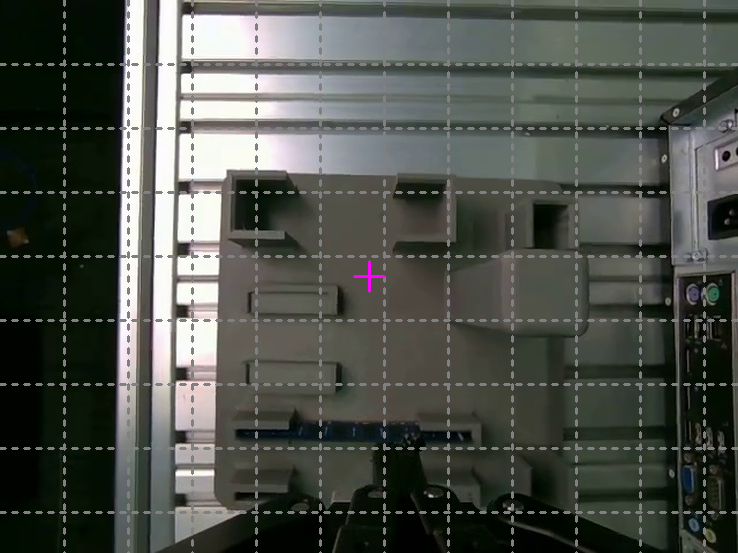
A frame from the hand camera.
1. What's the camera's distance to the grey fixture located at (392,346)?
28.5 centimeters
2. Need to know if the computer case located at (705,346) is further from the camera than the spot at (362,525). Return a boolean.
true
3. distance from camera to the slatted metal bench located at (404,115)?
29.7 centimeters
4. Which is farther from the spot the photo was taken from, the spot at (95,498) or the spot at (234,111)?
the spot at (95,498)
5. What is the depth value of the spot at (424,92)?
29.8 centimeters
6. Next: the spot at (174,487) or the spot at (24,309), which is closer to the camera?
the spot at (174,487)
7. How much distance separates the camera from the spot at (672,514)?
28.9 centimeters
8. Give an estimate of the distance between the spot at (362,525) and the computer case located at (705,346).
25.6 centimeters
